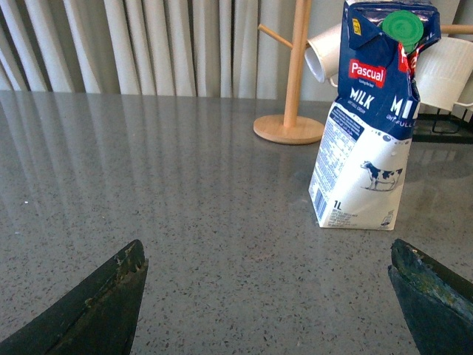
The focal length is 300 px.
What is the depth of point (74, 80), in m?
0.728
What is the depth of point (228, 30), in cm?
64.6
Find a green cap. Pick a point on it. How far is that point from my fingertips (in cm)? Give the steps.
Where the fingertips would meet: at (262, 244), depth ≈ 10.2 cm
Green cap: at (402, 27), depth ≈ 21.4 cm
Forward = object depth - fingertip depth = 21.4 - 10.2 = 11.2 cm
Right of the fingertips ≈ 11.3 cm
Down from the fingertips ≈ -13.4 cm
Straight-line distance = √(forward² + right² + down²) = √(11.2² + 11.3² + (-13.4)²) = 20.8 cm
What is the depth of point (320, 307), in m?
0.210
